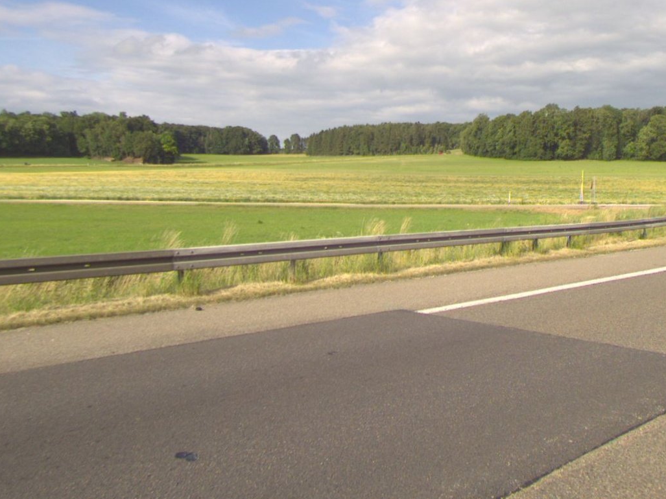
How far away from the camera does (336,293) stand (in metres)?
9.96

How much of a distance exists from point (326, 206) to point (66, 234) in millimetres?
30122

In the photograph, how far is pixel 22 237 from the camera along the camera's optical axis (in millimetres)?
37090

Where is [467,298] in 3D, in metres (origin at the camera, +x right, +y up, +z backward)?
(1.97, -0.69, -9.41)

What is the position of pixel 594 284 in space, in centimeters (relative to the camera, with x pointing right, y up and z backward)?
(442, -57, -1069)

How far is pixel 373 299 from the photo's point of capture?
9369 millimetres

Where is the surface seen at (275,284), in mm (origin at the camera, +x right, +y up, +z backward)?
(-880, -524, -10258)

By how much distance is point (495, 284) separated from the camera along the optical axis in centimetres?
1060

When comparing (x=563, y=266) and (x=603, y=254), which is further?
(x=603, y=254)

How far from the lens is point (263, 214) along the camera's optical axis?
57.6 metres

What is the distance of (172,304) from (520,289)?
5.34 m

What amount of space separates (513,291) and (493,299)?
802 mm

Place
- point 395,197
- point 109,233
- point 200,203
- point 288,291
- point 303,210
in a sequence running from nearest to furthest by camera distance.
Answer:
point 288,291
point 109,233
point 303,210
point 200,203
point 395,197

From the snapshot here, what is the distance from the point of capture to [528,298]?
9218mm

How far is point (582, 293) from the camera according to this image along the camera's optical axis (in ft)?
31.6

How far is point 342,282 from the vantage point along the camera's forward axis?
10.9 metres

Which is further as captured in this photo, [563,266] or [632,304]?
[563,266]

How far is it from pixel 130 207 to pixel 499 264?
5946 centimetres

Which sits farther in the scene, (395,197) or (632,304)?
(395,197)

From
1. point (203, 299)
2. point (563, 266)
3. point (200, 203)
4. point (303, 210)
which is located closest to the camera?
point (203, 299)

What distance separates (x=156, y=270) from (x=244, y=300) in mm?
1288

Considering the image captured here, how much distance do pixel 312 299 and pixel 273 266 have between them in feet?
5.19

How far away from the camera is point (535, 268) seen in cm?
1274
